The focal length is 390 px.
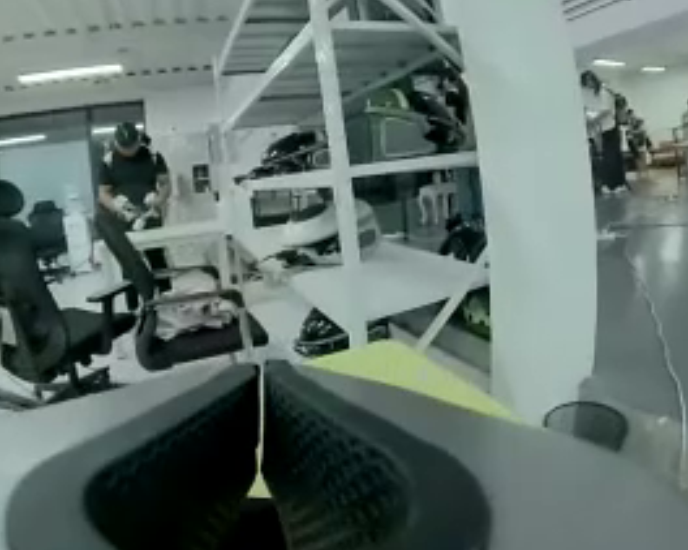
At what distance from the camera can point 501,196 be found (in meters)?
1.121

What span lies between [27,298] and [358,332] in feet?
4.168

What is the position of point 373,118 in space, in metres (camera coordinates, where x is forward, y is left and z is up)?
(1.183, -0.106, 0.482)

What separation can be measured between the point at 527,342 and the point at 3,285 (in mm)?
1853

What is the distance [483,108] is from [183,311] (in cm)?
131.6

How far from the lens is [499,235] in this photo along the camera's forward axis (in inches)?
45.91

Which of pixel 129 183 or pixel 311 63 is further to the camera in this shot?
pixel 129 183

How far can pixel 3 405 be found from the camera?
4.58 inches

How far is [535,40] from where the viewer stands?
3.083 ft

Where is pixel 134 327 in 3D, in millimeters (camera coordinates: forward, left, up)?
(1670, 934, -274)

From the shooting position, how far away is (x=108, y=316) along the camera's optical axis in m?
1.544

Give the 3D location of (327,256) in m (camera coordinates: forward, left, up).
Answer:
(1.676, 0.069, 0.074)

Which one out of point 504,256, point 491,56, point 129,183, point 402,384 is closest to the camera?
point 402,384

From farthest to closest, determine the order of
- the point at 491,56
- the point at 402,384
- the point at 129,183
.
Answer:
1. the point at 129,183
2. the point at 491,56
3. the point at 402,384

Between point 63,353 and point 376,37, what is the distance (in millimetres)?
1665

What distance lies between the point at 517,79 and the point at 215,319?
1390mm

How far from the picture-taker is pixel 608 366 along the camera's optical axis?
1.321m

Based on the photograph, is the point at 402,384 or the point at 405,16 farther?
the point at 405,16

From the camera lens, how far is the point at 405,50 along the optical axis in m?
1.343

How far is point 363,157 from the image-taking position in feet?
4.180

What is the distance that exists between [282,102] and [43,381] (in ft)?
5.652

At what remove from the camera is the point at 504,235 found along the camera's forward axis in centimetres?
115.2

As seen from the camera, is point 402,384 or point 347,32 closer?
point 402,384
